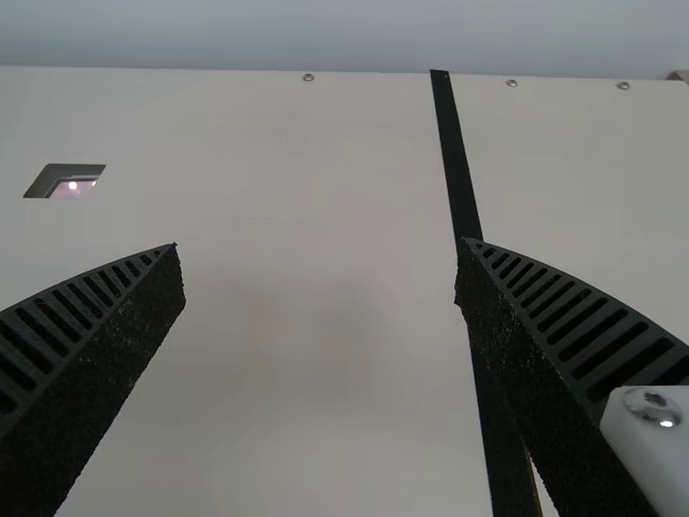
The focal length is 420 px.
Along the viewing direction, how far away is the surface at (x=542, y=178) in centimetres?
42.5cm

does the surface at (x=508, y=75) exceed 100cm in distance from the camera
No

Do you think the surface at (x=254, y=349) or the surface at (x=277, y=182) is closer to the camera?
The surface at (x=254, y=349)

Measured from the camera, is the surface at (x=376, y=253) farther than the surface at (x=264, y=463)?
Yes

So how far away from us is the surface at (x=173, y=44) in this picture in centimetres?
56.9cm

